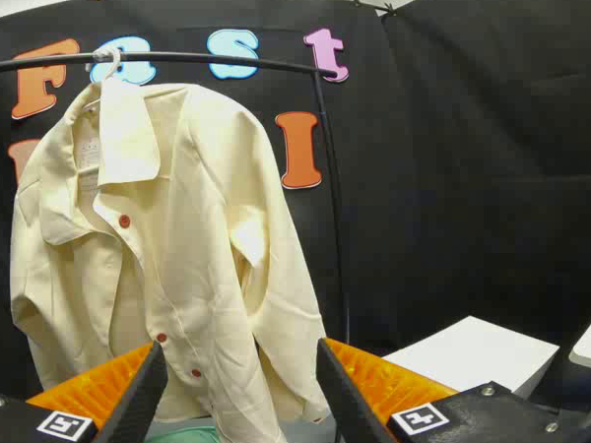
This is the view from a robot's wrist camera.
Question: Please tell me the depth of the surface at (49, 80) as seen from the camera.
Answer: 73.7 centimeters

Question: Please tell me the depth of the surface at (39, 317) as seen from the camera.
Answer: 32.1 centimeters

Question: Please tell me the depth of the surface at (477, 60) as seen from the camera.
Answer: 93.8 centimeters

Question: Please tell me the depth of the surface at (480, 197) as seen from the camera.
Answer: 107.9 centimeters

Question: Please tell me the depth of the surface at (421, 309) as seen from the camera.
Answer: 137.7 centimeters

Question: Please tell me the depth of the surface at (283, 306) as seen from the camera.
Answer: 32.3 centimeters

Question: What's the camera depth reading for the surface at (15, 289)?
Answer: 29.3 centimeters

